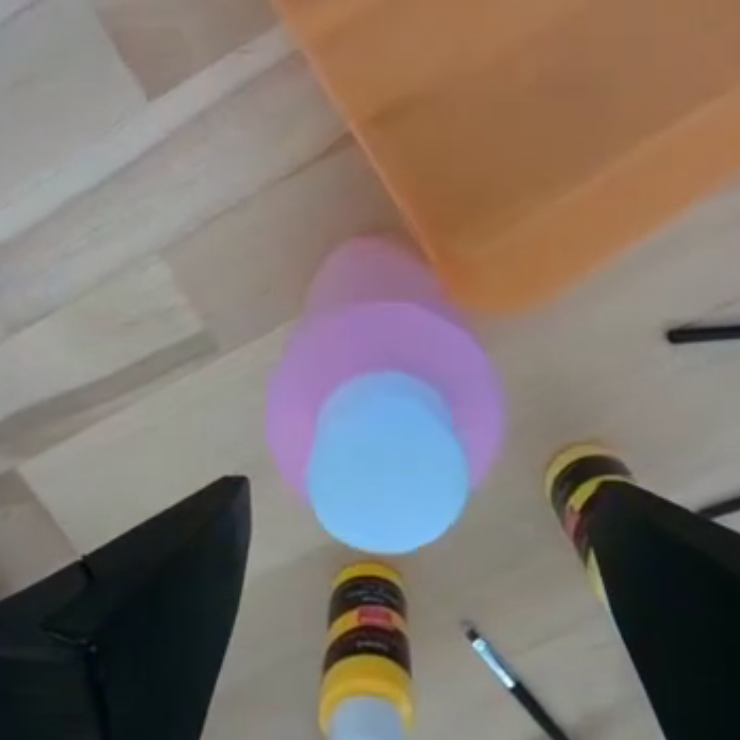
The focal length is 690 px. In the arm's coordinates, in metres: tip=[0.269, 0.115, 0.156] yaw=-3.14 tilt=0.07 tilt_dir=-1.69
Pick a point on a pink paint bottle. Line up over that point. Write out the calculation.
Pink paint bottle: pixel (380, 403)
Where the gripper would land: (416, 494)
Gap right in the image ≈ -0.006 m
Gap up in the image ≈ 0.015 m
Image right, in the arm's axes = (cos(yaw), sin(yaw)) = (cos(-3.14), sin(-3.14)) = (-1.000, -0.002)
Image up, in the arm's axes = (-sin(yaw), cos(yaw)) = (0.002, -1.000)
Move = gap right × image right + gap up × image up = -0.006 × (-1.000, -0.002) + 0.015 × (0.002, -1.000) = (0.006, -0.015) m
Target = tip + move = (0.269, 0.115) + (0.006, -0.015) = (0.275, 0.100) m
Distance to move = √(0.006² + (-0.015)²) = 0.016 m
Lined up before the move (within 0.02 m)? 0.016 < 0.02, so yes
